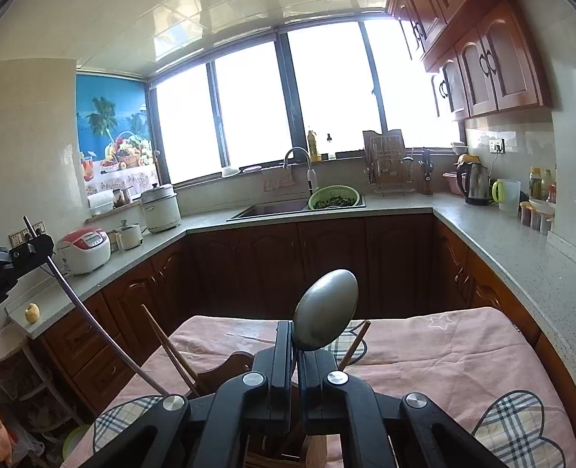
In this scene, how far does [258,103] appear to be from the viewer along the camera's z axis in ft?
5.81

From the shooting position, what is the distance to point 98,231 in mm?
1034

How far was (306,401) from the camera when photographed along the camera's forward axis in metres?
0.07

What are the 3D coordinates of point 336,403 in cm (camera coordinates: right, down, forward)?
(1.5, 5.2, 6.6)

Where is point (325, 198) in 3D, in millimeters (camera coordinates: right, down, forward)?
(215, -207, 1464)

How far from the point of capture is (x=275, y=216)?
1345 millimetres

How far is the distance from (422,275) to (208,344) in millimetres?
1087

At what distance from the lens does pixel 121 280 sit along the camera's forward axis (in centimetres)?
96.1

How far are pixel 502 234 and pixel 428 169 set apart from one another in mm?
777

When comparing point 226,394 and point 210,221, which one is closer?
point 226,394

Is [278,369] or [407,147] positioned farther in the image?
[407,147]

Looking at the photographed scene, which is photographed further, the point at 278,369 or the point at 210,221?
the point at 210,221

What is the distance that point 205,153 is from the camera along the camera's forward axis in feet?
6.50

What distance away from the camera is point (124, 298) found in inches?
38.00

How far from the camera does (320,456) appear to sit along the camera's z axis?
18.2cm

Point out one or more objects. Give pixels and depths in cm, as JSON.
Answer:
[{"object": "metal spoon", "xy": [326, 309], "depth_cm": 9.0}, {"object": "pink cloth", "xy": [431, 376], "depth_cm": 29.8}, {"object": "table", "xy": [444, 351], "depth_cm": 34.0}]

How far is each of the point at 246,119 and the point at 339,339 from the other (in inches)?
71.28

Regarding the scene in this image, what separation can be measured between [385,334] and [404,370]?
0.10 metres
